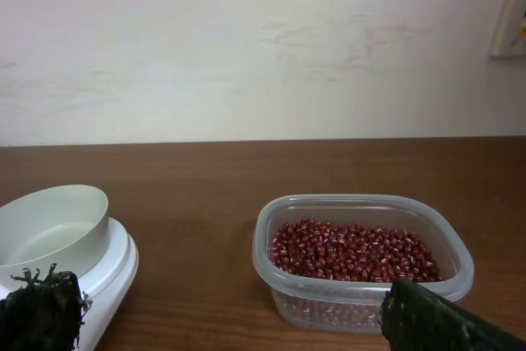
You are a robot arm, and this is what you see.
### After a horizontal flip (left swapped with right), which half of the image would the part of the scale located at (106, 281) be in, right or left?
right

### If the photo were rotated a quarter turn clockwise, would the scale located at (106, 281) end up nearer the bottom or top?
top

